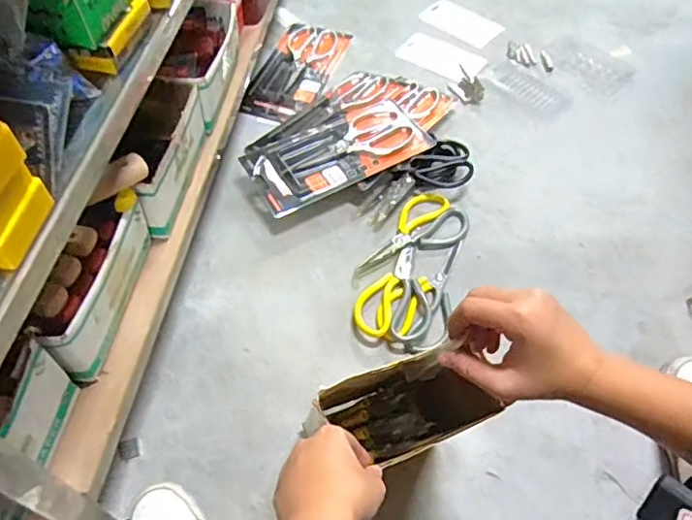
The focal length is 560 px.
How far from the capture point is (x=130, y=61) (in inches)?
20.24

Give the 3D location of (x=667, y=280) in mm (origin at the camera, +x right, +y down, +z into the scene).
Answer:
(475, 31, 834)

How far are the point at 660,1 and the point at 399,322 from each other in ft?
3.310

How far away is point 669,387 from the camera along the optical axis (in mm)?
337

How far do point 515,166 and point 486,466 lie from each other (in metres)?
0.495

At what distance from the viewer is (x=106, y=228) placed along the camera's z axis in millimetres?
573

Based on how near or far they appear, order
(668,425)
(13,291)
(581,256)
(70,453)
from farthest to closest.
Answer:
(581,256) > (70,453) > (13,291) > (668,425)

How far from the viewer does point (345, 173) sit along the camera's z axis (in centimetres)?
85.5

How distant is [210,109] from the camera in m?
0.767

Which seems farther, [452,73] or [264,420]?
[452,73]

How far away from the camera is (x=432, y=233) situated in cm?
84.5

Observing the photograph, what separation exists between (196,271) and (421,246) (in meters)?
0.325

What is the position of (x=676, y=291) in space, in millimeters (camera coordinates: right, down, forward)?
(481, 46, 822)

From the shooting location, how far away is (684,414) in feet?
1.057

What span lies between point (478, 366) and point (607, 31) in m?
1.032

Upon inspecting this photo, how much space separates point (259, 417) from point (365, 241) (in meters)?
0.300

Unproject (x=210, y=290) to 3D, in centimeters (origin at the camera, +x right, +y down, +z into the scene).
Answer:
(-18.6, 4.2, 77.7)

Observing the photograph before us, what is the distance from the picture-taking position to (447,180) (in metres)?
0.896

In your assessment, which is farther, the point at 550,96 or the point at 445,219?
the point at 550,96

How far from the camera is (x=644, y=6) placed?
3.962 feet

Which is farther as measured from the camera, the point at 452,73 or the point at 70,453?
the point at 452,73

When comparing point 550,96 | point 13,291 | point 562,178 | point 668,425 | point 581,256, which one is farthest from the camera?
point 550,96

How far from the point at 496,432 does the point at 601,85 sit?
2.331 ft
